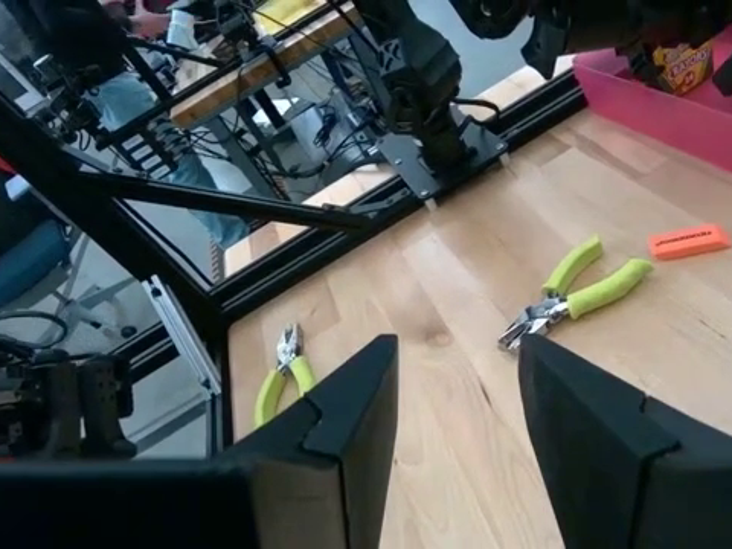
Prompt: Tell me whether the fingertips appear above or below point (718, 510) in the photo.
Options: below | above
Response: above

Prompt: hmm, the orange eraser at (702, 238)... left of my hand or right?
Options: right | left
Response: right

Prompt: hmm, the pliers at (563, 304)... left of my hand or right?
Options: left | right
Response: right

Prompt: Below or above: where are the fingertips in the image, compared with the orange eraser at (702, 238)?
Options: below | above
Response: below

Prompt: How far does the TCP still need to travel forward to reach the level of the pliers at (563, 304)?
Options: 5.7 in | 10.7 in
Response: 10.7 in

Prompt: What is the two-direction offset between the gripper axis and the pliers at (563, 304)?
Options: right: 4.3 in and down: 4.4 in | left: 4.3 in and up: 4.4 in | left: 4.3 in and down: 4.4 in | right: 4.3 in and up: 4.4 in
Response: right: 4.3 in and down: 4.4 in

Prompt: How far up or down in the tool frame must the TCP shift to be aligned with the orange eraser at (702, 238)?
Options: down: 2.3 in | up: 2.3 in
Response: down: 2.3 in

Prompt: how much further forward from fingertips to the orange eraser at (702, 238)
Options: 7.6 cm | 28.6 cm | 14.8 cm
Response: 28.6 cm

